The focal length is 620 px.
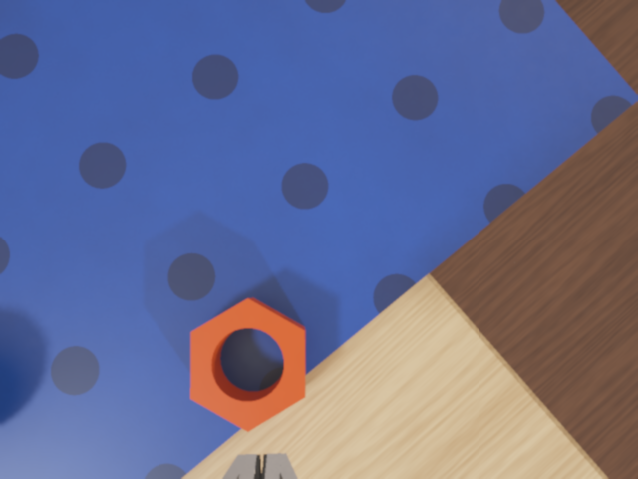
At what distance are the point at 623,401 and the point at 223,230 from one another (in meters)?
0.776

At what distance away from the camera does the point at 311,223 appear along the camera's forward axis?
0.233m

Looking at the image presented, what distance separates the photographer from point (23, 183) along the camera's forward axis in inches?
9.15

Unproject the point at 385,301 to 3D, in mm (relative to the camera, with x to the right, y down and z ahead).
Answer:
(25, 23, 230)

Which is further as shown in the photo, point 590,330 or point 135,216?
point 590,330

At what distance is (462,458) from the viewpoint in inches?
8.98

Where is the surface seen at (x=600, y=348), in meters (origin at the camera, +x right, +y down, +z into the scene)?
(0.381, 0.148, 0.834)

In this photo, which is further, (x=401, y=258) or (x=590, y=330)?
(x=590, y=330)

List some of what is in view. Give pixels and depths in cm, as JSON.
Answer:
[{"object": "nut", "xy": [230, 396], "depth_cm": 20.8}]

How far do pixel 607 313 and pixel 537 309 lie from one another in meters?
0.095

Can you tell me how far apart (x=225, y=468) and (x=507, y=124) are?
0.549ft

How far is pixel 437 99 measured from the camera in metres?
0.237

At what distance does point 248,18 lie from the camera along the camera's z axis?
0.239m

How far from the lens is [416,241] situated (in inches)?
9.15

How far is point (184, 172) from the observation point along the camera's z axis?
0.234m

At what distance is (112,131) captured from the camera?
23.4 cm

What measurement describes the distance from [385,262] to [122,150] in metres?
0.108
